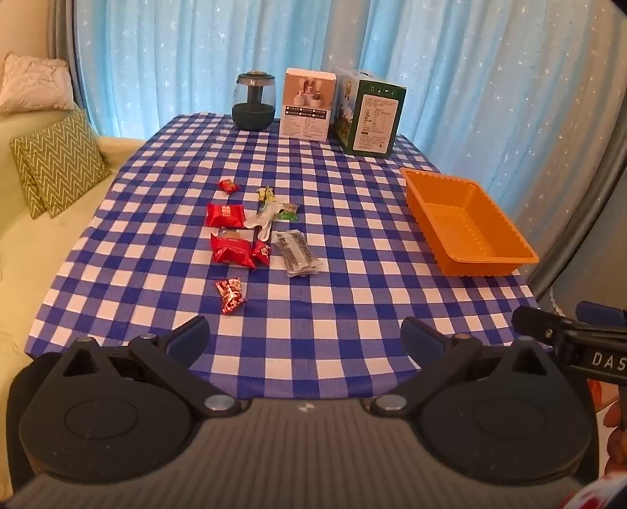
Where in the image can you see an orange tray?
(506, 250)

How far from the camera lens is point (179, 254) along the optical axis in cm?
40.2

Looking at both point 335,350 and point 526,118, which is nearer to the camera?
point 335,350

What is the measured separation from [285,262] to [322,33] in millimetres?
904

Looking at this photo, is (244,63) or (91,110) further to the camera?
(91,110)

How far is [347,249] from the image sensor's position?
0.459 meters

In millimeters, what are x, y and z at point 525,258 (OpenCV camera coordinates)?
(375, 18, 396)

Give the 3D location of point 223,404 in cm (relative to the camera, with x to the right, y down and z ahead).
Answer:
(-1.9, 3.6, 5.8)

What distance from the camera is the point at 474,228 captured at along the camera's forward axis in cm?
55.8

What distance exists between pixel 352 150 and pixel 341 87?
0.197m

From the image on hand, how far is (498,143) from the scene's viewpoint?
88.0cm

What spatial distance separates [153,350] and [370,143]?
733 mm

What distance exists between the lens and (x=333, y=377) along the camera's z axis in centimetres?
29.5

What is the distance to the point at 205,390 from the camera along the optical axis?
6.3cm

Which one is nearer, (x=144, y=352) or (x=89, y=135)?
(x=144, y=352)

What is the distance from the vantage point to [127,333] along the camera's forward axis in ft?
0.958

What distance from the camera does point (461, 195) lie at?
596 millimetres

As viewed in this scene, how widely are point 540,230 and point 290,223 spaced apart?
124.7cm
